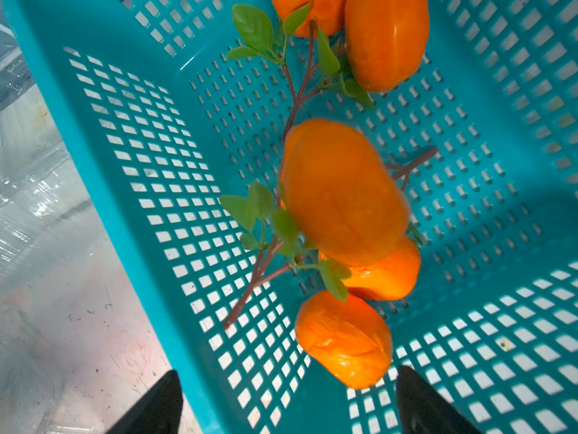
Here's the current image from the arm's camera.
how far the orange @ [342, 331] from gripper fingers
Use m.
Close to 0.058 m.
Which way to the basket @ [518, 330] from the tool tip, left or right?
Right, that's it.
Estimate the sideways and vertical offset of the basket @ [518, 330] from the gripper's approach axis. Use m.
The in-plane displacement from the gripper axis to the basket @ [518, 330] amounts to 0.137 m to the right and 0.025 m down.
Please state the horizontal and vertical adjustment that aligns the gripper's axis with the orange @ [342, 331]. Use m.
The gripper should go 0.034 m to the right and 0.022 m down.
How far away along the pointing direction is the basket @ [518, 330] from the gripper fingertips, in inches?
About 1.8 in along the axis.
